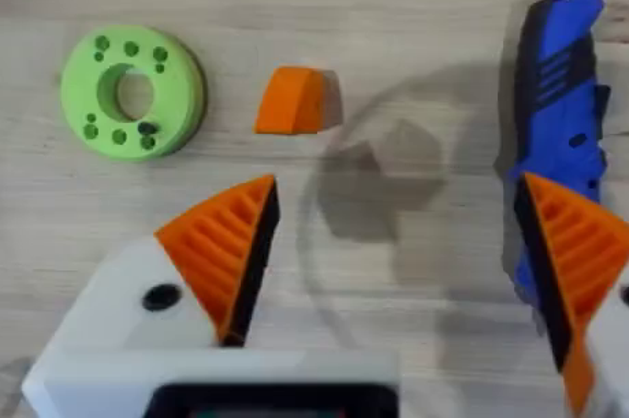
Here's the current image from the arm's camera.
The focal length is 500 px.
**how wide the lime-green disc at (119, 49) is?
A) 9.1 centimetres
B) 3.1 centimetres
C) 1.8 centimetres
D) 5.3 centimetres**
A) 9.1 centimetres

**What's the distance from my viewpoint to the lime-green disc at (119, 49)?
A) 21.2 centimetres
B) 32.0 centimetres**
B) 32.0 centimetres

